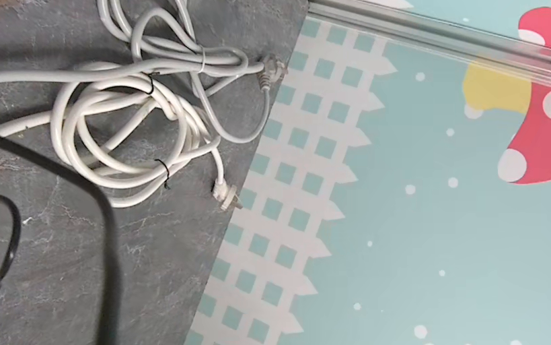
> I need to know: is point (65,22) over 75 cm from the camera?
No
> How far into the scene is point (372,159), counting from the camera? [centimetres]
73.1 cm
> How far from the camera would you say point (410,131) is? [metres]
0.726 m
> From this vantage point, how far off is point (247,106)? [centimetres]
62.0 cm
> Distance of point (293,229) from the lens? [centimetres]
73.8 cm
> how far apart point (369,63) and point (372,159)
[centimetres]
15.6 cm
